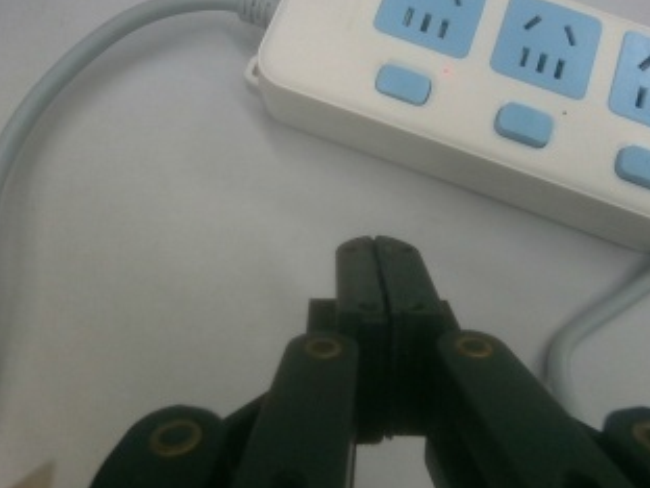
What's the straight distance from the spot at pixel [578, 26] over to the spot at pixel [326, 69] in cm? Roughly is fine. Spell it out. Nine centimetres
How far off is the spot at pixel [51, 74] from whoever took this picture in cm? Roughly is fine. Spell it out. Seventeen centimetres
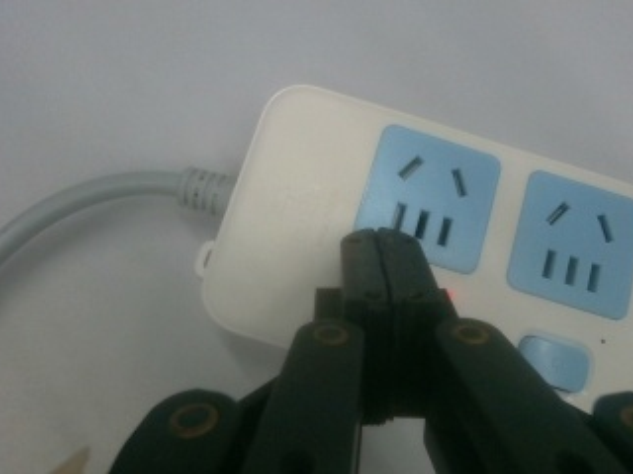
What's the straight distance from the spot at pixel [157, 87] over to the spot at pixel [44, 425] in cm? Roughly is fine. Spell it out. Eleven centimetres
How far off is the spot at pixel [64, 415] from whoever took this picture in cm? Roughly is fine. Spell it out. Thirteen centimetres
